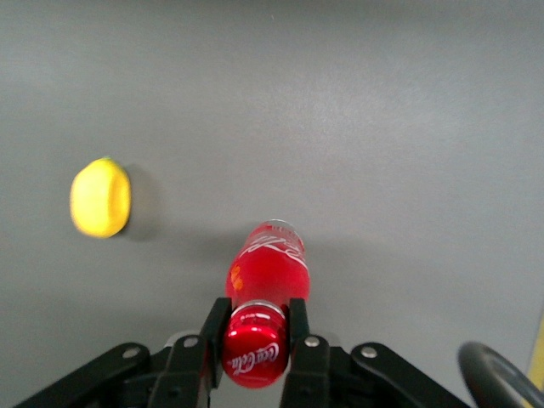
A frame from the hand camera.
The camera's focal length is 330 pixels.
Query: A vertical line starts at the photo's centre and slides sideways. To cross the yellow lemon before reaching a side edge, which way should it slide, left or right?
[1] right [2] left
Result: [2] left
Query: To move the view from the yellow lemon over to the bottle at (267,275), should the camera pan right or left?
[1] right [2] left
Result: [1] right
Query: Does `assert z(the yellow lemon) <= z(the bottle at (267,275))` pass, with z the distance along the camera's optical axis?
[1] yes [2] no
Result: [2] no
Query: First claim: the bottle at (267,275) is not nearer the camera than the yellow lemon. Second claim: the yellow lemon is not nearer the camera than the bottle at (267,275). Which is accurate, the second claim or the first claim?
[1] the second claim [2] the first claim
Result: [1] the second claim
